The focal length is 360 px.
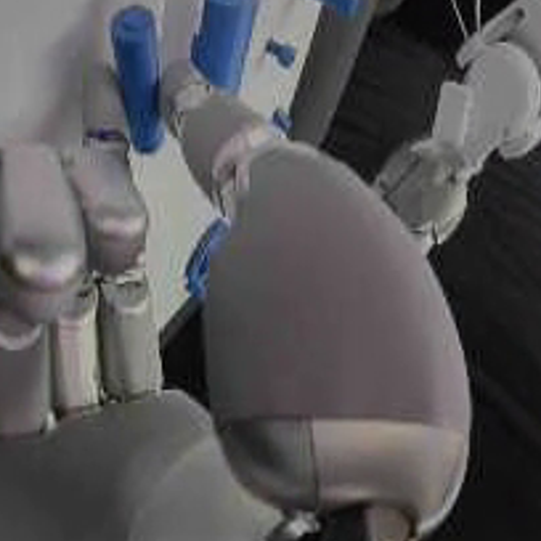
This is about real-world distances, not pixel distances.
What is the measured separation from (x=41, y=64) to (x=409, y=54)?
2399mm

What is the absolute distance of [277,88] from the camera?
29.6 cm

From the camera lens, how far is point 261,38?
0.211 m

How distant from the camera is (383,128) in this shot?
1.620m

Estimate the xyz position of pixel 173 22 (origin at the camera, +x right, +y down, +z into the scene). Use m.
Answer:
(-0.038, -0.085, 0.131)

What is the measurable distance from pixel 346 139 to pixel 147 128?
148.2cm

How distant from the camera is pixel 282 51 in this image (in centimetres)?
21.8

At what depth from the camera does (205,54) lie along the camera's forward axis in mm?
130

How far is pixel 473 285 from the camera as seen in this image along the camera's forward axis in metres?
1.385

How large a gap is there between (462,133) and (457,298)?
3.749 feet

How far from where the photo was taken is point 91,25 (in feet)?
0.318

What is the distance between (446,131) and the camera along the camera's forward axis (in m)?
0.337

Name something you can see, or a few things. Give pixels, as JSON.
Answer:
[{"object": "cylinder", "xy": [133, 72]}]

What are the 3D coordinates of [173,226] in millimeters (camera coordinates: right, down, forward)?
(-70, -25, 252)
